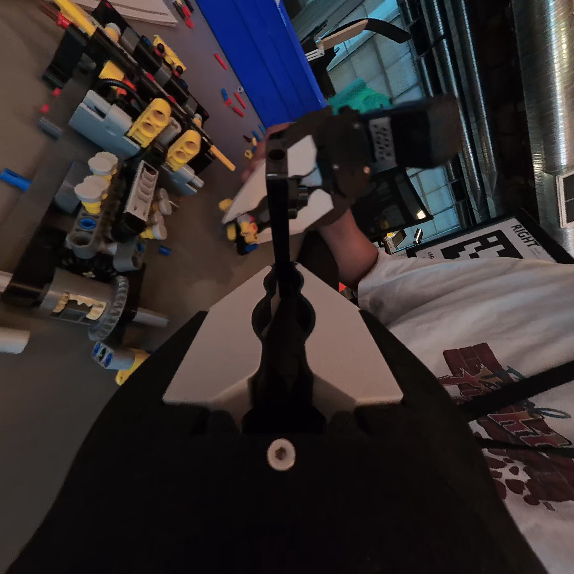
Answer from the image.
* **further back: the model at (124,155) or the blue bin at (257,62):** blue bin
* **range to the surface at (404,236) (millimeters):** 4510
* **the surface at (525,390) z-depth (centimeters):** 23.6
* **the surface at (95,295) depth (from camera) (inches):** 3.7
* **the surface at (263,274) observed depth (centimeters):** 11.9
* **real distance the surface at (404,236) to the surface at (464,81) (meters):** 2.843
